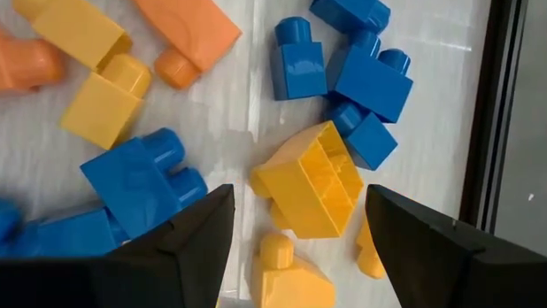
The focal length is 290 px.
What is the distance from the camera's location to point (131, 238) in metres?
0.187

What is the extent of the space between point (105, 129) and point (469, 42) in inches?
13.26

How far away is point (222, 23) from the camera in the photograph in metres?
0.189

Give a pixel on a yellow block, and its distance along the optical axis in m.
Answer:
(313, 185), 0.195 m

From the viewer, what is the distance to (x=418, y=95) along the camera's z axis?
27.8 centimetres

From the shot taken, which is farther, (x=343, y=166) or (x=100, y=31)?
(x=343, y=166)

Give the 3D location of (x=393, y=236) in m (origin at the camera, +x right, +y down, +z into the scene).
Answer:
(0.036, 0.025, 0.087)

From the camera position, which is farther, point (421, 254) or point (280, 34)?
point (280, 34)

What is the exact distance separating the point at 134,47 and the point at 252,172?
4.97 inches

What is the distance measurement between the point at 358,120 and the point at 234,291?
17.7cm

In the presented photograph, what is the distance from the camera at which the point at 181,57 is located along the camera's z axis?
185 millimetres

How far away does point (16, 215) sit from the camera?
0.177 meters

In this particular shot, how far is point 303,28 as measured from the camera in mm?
206

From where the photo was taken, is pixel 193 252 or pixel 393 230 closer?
pixel 193 252

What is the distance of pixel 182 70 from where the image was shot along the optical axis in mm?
187

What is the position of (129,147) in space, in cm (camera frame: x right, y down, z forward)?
(-9.1, -0.4, 18.1)

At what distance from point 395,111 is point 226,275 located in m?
0.196

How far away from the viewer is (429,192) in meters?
0.296
